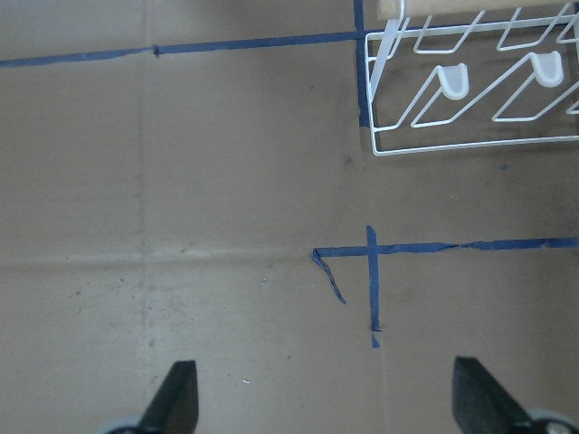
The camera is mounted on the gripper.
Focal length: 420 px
range to the point at (260, 353):
45.1 cm
the point at (132, 221) to the point at (182, 127) straight line:
11.9 cm
the point at (457, 157) observed depth:
45.0 cm
real distance the point at (457, 157) to the point at (11, 129):
51.0 cm
